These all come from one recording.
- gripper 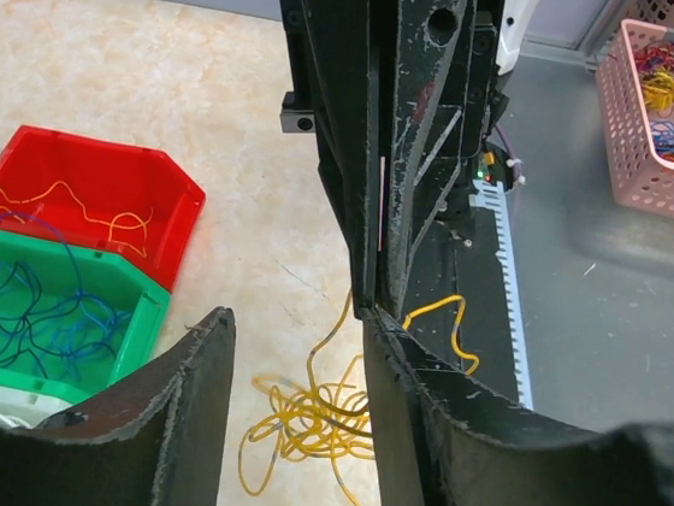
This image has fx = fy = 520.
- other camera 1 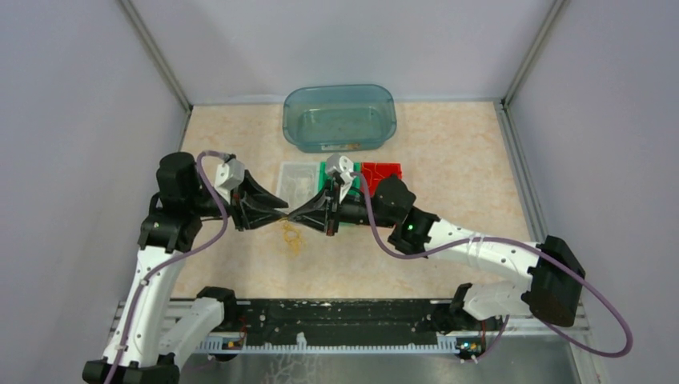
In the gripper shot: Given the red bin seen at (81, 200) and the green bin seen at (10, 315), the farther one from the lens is the red bin.
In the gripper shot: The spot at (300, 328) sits 19.4 inches from the camera.
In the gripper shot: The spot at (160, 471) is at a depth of 2.8 inches.
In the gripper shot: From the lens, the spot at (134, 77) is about 25.3 inches away.
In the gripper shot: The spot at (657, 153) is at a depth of 25.3 inches.
